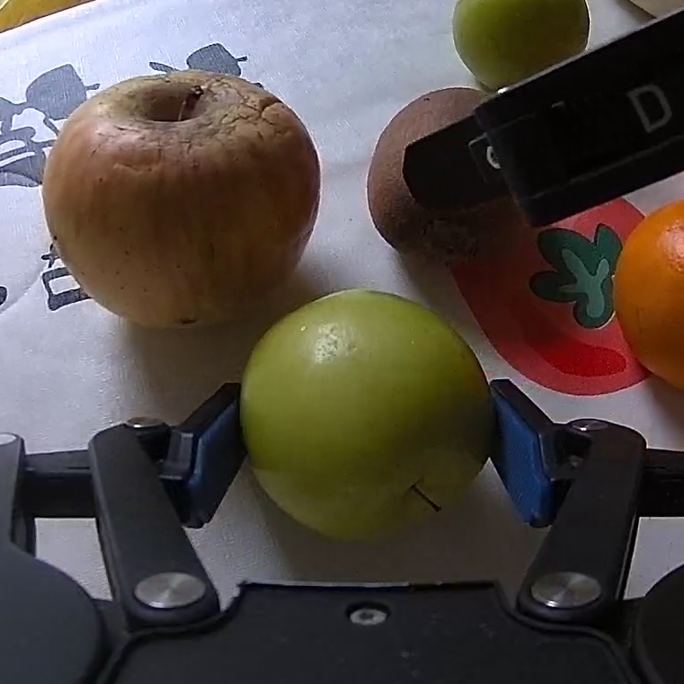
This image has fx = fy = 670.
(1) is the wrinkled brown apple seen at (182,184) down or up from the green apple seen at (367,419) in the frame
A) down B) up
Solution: B
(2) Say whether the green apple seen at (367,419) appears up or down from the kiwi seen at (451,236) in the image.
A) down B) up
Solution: A
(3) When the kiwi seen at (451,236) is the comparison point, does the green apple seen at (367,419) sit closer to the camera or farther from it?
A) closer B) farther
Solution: A
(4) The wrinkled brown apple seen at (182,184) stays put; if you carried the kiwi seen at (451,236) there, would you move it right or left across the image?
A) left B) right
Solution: A
